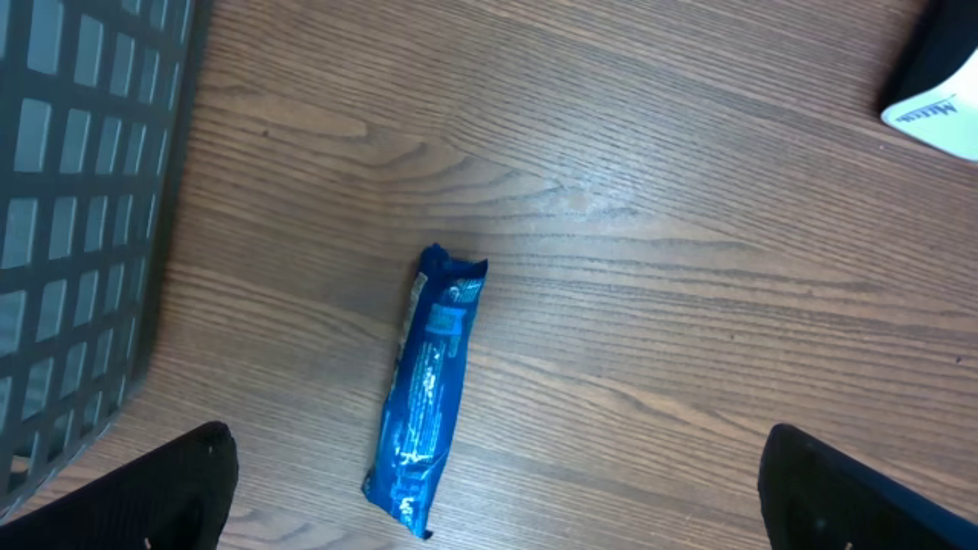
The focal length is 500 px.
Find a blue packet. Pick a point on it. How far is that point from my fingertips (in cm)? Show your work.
Where the fingertips would meet: at (485, 451), depth ≈ 9.5 cm
Blue packet: at (450, 280), depth ≈ 29.7 cm
Ahead = object depth - fingertip depth = 29.7 - 9.5 = 20.2 cm
Right of the fingertips ≈ -2.3 cm
Down from the fingertips ≈ -3.1 cm
Straight-line distance = √(ahead² + right² + down²) = √(20.2² + (-2.3)² + (-3.1)²) = 20.6 cm
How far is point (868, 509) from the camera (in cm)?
6.7
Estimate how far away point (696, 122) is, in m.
0.329
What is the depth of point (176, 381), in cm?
34.0
